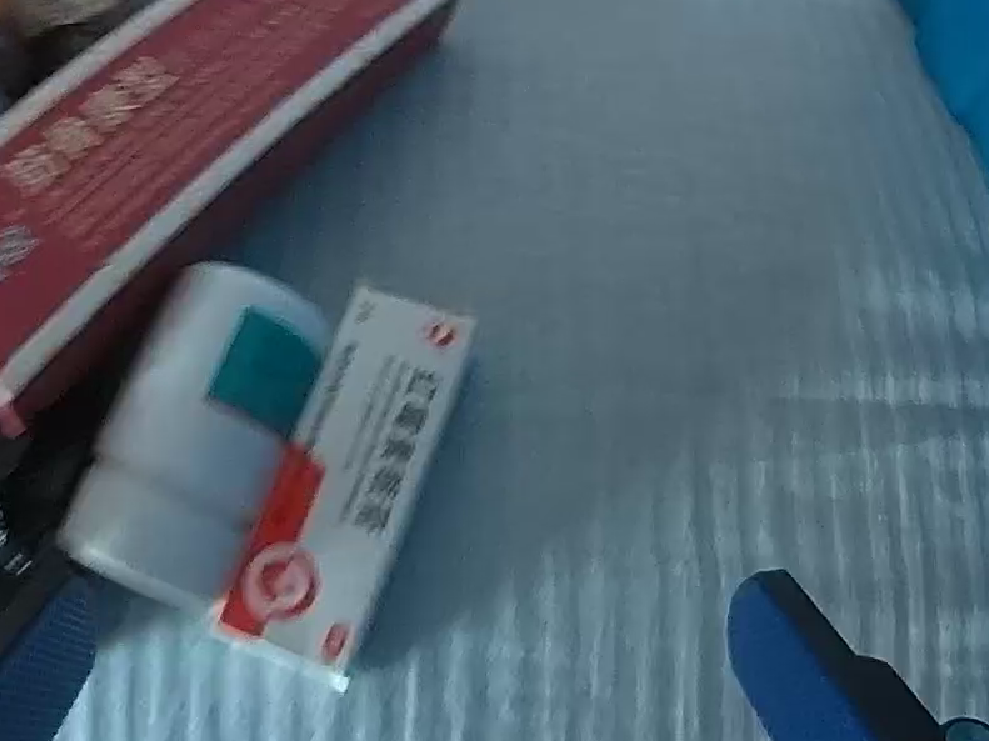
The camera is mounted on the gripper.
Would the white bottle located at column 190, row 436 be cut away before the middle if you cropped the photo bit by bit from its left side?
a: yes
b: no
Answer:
a
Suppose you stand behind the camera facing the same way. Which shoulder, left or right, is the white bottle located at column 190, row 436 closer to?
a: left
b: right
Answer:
a
